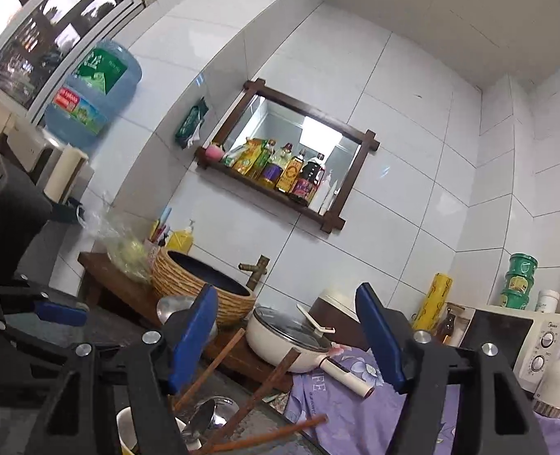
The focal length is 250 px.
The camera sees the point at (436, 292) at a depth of 96.4 centimetres.
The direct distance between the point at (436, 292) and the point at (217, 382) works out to 98.3 centimetres.
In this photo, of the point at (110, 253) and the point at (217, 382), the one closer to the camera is the point at (217, 382).
